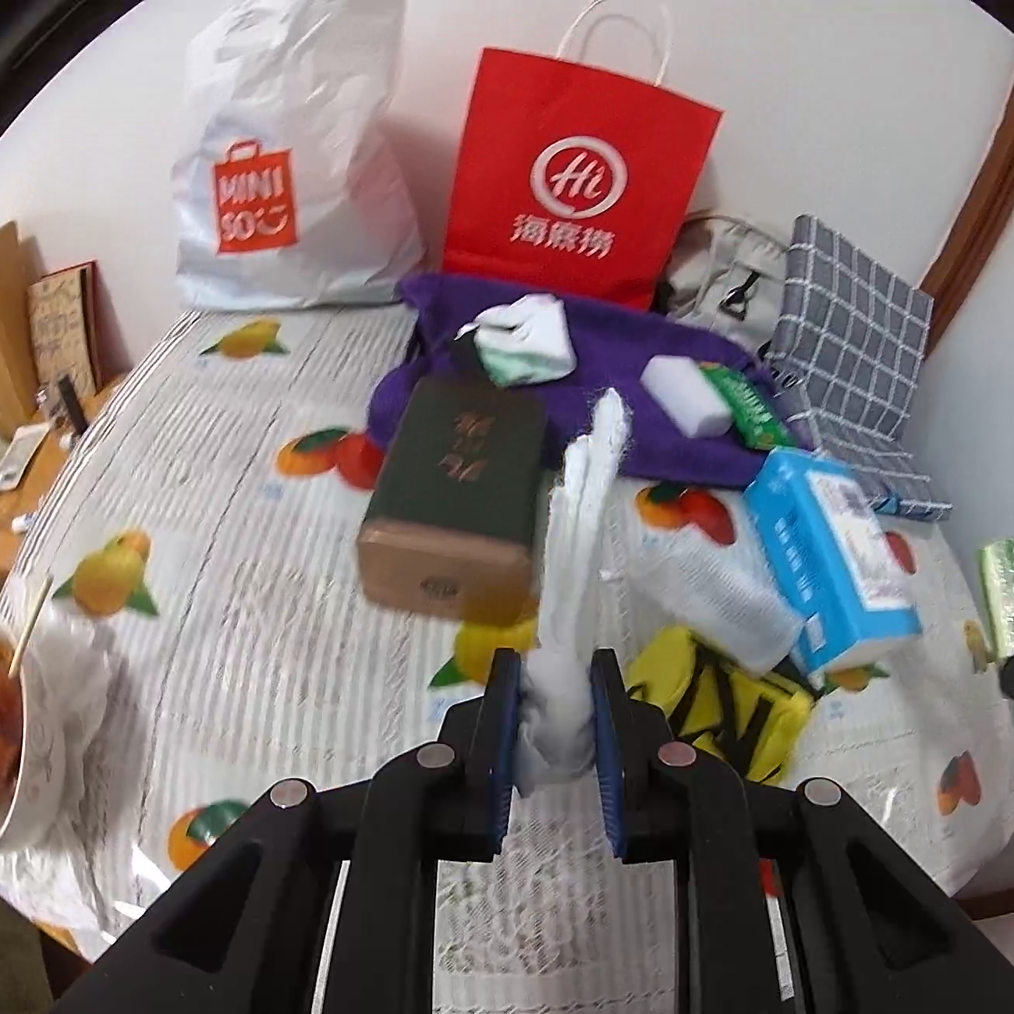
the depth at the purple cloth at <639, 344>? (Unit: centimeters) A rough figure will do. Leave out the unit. 46
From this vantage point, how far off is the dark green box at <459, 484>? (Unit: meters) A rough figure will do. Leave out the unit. 0.22
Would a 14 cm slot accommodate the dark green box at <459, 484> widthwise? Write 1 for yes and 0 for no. 1
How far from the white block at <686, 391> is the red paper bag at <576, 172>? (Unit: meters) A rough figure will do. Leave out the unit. 0.23
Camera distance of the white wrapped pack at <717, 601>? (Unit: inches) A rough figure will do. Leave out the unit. 11
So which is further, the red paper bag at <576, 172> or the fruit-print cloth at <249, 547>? red paper bag
